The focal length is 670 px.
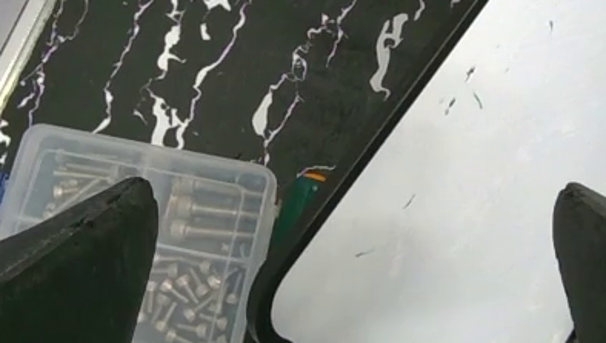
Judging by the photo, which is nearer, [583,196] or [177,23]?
[583,196]

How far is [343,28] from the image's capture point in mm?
398

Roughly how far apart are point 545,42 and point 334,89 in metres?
0.18

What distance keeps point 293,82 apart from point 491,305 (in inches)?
7.36

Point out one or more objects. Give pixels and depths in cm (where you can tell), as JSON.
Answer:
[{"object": "green-handled screwdriver", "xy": [300, 205]}, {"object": "whiteboard", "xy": [585, 65], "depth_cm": 24.0}]

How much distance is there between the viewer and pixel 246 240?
342mm

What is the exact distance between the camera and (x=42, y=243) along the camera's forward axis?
110 mm

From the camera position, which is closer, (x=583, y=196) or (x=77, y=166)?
(x=583, y=196)

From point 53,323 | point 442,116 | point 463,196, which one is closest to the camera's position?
point 53,323

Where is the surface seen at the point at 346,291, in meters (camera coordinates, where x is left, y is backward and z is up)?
(-0.014, -0.205, -0.036)

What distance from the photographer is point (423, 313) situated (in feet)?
0.77

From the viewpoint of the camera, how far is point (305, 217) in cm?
19.0

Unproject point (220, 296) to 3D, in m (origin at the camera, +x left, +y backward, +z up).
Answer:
(0.040, -0.339, -0.061)

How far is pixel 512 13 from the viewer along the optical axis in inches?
7.95

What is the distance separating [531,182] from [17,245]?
7.48 inches

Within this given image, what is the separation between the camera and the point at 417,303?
0.23 m

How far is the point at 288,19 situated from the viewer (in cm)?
40.3

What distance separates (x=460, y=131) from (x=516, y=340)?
127 mm
